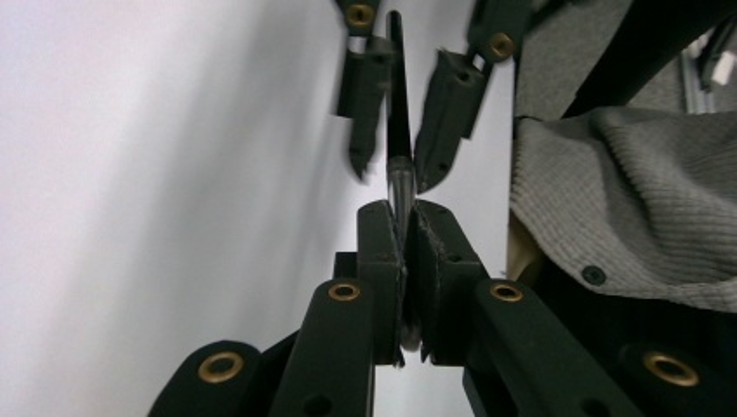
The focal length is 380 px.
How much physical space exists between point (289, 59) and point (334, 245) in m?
0.110

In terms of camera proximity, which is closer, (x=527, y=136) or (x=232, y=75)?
(x=232, y=75)

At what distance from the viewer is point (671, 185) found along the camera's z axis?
0.271 meters

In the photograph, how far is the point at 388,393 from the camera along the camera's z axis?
0.173 meters

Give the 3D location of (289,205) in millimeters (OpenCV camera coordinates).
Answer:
(-40, -1, 191)

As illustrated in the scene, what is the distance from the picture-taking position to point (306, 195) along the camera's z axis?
194 millimetres

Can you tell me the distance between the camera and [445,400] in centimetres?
17.5

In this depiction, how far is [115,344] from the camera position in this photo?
6.51 inches

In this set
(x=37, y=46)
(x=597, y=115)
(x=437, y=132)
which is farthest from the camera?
(x=597, y=115)

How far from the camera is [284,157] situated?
198mm

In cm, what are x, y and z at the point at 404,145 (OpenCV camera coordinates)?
(1.0, -1.9, 11.0)

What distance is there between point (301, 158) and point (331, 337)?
0.149 metres

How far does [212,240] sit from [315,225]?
0.050 m

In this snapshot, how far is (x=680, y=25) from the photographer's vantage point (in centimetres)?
31.5

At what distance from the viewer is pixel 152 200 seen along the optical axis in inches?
7.24

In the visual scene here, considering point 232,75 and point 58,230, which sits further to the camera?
point 232,75

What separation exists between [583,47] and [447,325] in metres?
1.201
